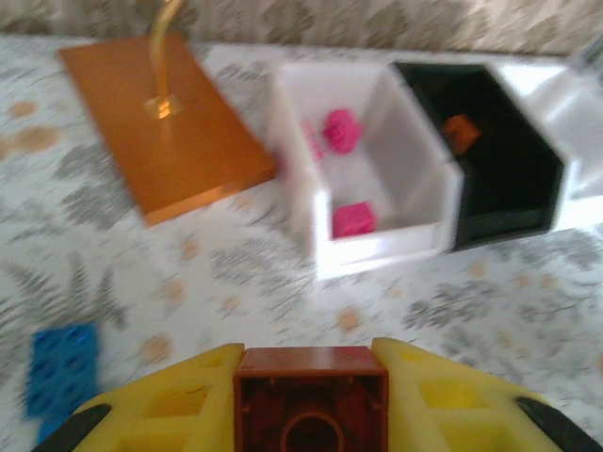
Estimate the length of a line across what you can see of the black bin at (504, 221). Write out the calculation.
Real size ≈ 18.3 cm
Edges: (464, 64), (518, 238)
Apparent size = √((518 − 464)² + (238 − 64)²) = 182 px
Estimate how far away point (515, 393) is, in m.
0.064
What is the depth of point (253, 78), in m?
0.412
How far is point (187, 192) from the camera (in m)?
0.293
